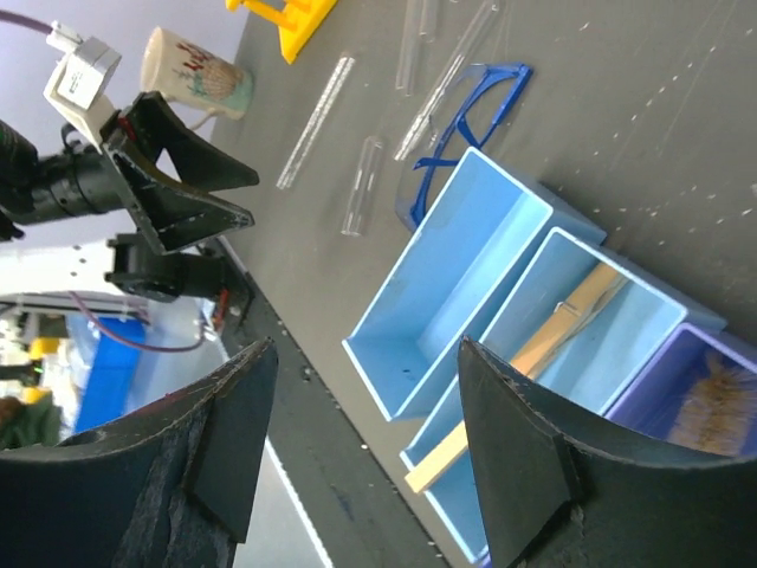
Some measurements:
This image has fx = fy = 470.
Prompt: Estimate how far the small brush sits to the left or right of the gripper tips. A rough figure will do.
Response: right 158 millimetres

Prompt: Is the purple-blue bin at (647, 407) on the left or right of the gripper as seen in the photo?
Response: right

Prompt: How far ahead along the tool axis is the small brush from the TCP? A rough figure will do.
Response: approx. 11 millimetres

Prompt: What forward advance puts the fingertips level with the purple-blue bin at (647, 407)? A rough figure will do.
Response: approx. 21 millimetres

